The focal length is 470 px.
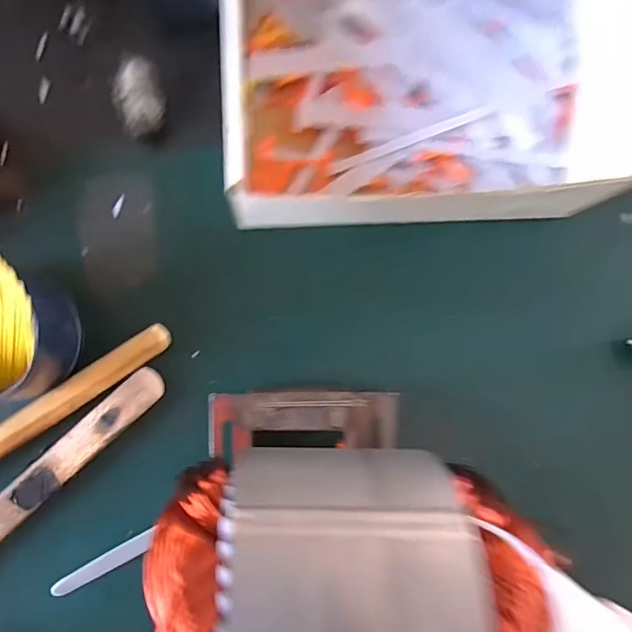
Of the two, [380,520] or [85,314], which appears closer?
[380,520]

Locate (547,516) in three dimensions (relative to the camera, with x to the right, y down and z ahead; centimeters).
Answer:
(19.8, 17.9, 41.6)

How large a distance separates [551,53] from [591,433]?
0.284 m

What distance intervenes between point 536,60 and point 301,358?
0.258 m

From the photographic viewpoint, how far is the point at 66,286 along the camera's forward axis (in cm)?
34.3

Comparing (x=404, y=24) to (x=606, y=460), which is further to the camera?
(x=606, y=460)

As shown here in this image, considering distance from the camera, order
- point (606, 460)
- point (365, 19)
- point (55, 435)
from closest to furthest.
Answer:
1. point (55, 435)
2. point (365, 19)
3. point (606, 460)

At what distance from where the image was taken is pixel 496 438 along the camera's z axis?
428 millimetres

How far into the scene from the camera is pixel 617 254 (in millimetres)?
406

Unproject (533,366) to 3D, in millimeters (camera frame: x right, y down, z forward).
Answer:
(178, 50, 426)

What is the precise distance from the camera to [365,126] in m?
0.372

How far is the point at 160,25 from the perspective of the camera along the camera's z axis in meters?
0.352

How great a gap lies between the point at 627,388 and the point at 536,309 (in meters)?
0.096

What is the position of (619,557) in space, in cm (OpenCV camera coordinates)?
(25.1, 20.7, 40.1)

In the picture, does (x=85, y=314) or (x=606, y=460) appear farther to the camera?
(x=606, y=460)

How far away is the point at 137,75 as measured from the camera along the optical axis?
0.348 metres

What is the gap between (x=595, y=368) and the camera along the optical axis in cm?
41.8

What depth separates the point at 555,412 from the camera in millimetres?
425

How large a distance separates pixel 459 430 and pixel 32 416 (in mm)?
356

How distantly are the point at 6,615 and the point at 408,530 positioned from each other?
14.15 inches

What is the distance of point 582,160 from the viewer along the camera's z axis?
370 mm

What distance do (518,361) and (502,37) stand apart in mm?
232

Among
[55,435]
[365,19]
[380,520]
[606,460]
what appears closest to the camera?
[380,520]
